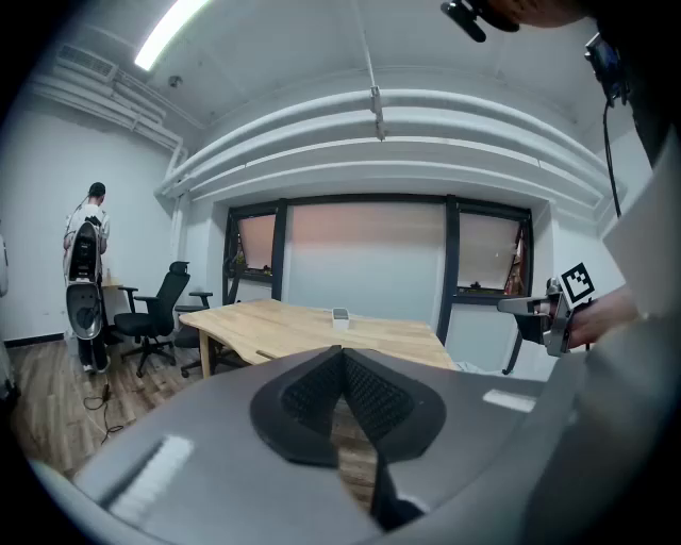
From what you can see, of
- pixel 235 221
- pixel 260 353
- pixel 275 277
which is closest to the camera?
pixel 260 353

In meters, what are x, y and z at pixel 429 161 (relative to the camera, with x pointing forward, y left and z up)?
(1.055, -0.721, 0.880)

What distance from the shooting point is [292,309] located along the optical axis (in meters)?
1.176

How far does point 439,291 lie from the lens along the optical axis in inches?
53.24

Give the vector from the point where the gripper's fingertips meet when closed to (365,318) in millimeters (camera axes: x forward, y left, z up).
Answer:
(973, -168, -289)

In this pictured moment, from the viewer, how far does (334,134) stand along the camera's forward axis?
942 millimetres

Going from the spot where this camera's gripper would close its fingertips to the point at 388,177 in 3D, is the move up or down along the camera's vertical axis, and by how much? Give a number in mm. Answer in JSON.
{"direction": "up", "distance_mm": 779}

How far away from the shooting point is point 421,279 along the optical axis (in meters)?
1.397

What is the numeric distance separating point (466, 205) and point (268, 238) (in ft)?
7.164

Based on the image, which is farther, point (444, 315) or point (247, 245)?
point (247, 245)

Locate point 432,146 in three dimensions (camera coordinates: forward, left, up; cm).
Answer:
(93.2, -69.5, 93.2)

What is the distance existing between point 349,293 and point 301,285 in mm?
539

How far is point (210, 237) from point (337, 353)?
7.798 ft

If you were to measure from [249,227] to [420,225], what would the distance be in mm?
2068

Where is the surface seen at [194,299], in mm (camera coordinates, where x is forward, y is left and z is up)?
(1617, 1866, -383)

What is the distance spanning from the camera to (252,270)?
1954mm

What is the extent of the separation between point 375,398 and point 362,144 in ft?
4.721

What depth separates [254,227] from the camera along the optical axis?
1.936m

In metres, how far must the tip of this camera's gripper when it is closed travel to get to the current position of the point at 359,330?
0.830

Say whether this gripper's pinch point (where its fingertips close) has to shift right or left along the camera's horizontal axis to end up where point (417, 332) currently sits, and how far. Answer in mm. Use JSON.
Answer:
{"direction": "right", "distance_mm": 451}

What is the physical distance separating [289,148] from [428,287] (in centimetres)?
171.6

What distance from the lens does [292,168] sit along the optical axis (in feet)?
4.532

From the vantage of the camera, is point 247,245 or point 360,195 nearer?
point 360,195

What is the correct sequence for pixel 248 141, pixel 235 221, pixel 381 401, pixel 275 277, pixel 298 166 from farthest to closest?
pixel 235 221 > pixel 275 277 > pixel 298 166 > pixel 248 141 > pixel 381 401

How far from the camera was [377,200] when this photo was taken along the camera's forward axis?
1.462 m

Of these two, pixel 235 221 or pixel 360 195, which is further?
pixel 235 221

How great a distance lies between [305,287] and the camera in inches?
67.55
